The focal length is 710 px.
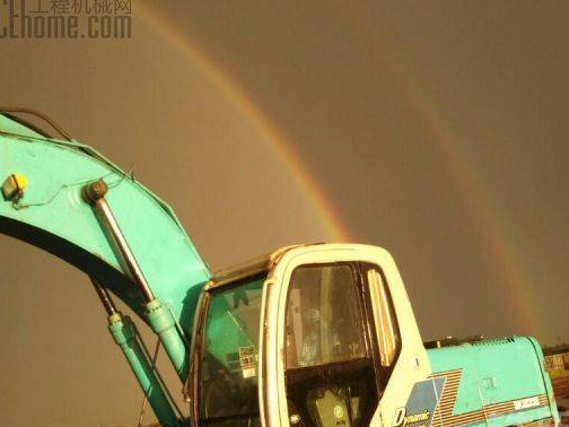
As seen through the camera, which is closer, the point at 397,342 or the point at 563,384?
the point at 397,342

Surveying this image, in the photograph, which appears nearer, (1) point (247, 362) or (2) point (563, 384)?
(1) point (247, 362)

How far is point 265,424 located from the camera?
4609 millimetres

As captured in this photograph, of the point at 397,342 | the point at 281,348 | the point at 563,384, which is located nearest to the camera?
the point at 281,348

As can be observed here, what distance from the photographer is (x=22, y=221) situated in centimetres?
491

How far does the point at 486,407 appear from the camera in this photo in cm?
637

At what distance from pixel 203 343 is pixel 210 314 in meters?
0.23

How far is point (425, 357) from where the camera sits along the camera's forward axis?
5807 millimetres

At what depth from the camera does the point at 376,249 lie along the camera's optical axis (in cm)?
594

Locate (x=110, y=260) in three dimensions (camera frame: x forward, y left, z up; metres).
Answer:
(5.33, 1.30, -0.35)

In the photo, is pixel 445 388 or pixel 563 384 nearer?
pixel 445 388

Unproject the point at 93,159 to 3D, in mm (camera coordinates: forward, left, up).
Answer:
(5435, 1450, 406)

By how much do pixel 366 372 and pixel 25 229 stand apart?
272 centimetres

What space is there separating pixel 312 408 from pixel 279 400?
15.6 inches

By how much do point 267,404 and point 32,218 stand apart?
2058 millimetres

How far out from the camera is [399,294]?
591 cm

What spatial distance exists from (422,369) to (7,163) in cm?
353

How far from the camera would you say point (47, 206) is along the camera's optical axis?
5.05m

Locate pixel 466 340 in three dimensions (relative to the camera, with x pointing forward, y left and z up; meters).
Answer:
(7.26, -1.90, -1.33)

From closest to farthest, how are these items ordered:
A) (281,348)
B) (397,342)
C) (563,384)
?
(281,348)
(397,342)
(563,384)

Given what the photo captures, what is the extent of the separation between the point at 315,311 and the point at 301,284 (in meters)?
0.26

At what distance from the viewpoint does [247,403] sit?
4.98 m

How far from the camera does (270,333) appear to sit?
4811 millimetres
